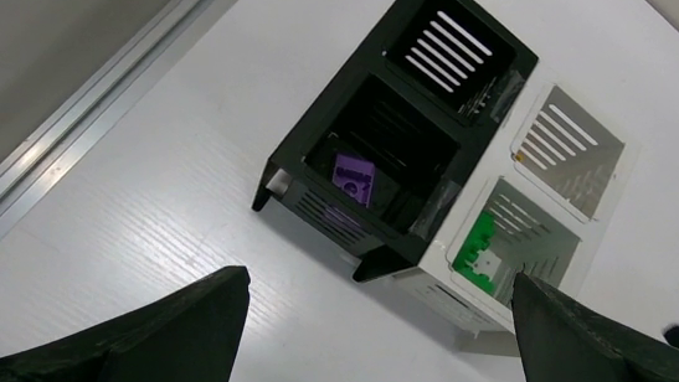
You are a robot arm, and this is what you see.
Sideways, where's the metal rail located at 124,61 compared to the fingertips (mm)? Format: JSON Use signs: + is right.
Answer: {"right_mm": -217}
